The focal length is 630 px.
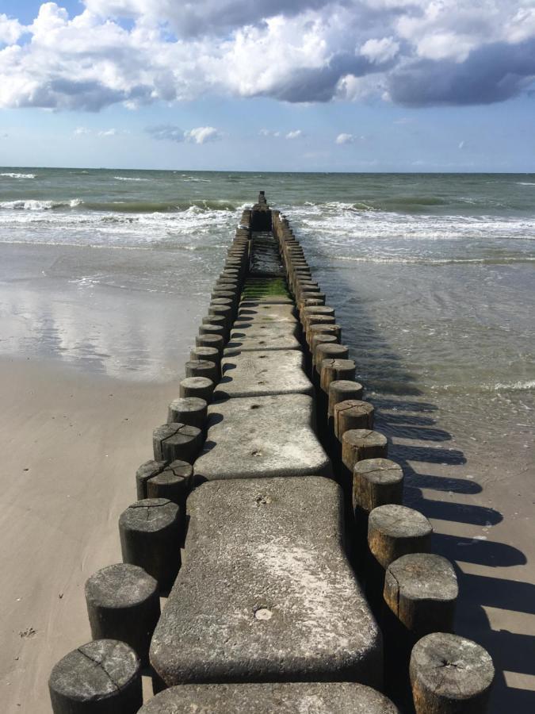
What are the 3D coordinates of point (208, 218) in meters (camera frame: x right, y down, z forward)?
(-2.52, -5.94, 27.19)

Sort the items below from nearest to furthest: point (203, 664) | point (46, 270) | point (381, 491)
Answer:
point (203, 664) → point (381, 491) → point (46, 270)

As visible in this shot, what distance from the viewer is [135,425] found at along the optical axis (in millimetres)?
5793

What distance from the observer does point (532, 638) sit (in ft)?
10.8

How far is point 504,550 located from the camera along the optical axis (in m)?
4.04

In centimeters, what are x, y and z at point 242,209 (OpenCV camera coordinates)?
(-123, -741, 3172)

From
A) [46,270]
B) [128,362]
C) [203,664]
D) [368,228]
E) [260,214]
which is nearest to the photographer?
[203,664]

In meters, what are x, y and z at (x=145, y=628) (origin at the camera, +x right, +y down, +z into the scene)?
(-0.48, 1.06, 2.48)

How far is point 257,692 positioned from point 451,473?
10.5 ft

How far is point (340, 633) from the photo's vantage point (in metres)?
2.47

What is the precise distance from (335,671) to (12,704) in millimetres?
1583

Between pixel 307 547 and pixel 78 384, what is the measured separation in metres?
4.37

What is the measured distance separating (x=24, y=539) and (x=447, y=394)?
14.3ft

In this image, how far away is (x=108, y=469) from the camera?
16.4ft

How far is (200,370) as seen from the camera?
5.02 metres

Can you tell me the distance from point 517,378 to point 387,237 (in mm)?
14154

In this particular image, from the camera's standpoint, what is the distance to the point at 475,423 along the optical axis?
5.89 metres

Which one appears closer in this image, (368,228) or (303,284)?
(303,284)

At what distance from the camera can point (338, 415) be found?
426 cm

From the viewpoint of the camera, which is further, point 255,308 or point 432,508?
point 255,308

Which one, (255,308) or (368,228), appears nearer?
(255,308)

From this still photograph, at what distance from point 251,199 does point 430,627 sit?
37.4m

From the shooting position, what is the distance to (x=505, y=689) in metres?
2.98
